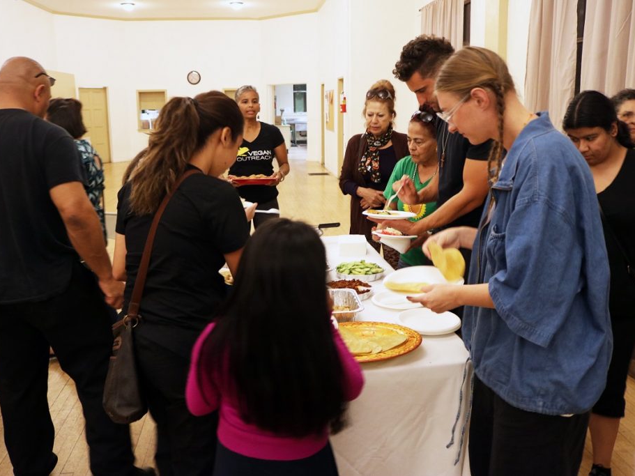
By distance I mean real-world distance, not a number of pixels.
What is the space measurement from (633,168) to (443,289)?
46.2 inches

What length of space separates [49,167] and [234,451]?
125cm

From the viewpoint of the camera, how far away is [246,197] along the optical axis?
4.04 metres

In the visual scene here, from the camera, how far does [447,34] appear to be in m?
8.06

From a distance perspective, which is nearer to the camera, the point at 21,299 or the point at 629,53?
the point at 21,299

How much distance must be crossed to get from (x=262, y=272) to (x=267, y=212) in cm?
257

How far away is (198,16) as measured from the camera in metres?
15.7

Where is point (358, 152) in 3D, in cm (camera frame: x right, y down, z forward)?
(28, -58, 372)

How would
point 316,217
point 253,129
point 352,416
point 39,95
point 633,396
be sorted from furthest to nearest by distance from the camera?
point 316,217 → point 253,129 → point 633,396 → point 39,95 → point 352,416

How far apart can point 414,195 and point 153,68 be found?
14944mm

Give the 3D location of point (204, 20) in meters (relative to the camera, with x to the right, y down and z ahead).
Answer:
(-3.22, -6.20, 15.84)

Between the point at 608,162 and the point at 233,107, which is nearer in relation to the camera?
the point at 233,107

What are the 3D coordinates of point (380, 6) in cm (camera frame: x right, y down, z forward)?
(116, -422, 1009)

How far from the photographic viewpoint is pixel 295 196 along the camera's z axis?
10132 mm

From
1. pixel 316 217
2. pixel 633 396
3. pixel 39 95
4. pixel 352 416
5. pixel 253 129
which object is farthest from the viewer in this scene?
pixel 316 217

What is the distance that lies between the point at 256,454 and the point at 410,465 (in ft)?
2.52

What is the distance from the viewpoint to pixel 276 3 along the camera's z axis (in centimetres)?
1381

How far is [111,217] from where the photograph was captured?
4.54 meters

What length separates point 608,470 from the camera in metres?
2.20

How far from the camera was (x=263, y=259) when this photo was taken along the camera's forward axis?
1094mm

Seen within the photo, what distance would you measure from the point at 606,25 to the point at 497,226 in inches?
162

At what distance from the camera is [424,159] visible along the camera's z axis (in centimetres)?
286

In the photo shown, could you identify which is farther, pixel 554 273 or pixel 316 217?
pixel 316 217
